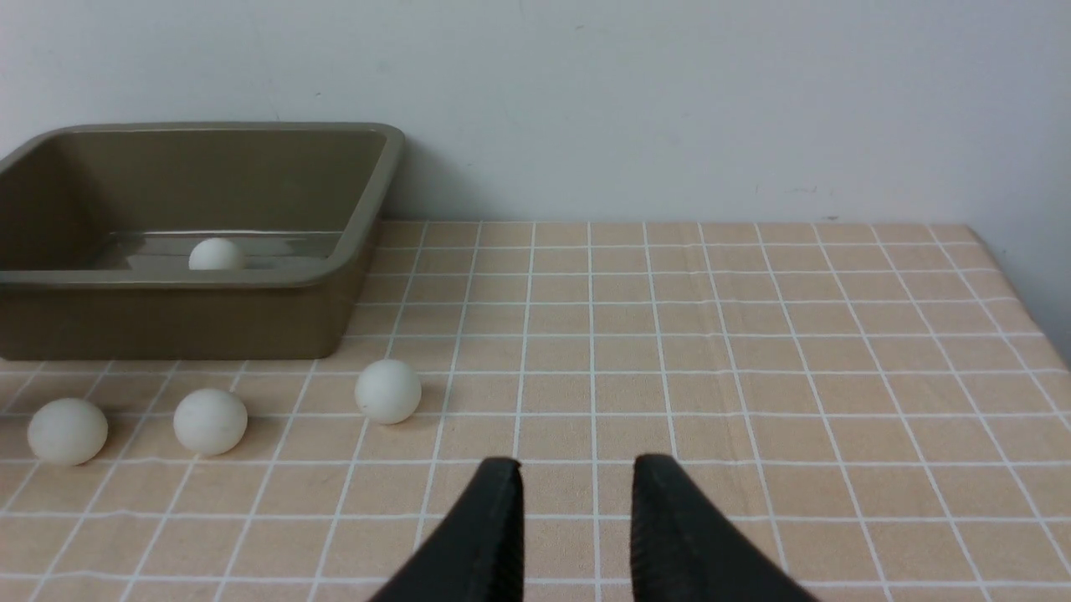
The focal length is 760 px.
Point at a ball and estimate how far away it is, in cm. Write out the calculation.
Position in the image: (69, 425)
Edge pixels: (67, 398), (67, 465)
Apparent size = 465 − 398 = 67 px
True size ≈ 3.9 cm
Depth = focal length × true size ÷ apparent size = 760 × 3.9 ÷ 67 = 44.2 cm
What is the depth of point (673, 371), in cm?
51.9
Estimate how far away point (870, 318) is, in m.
0.562
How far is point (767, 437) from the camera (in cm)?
46.9
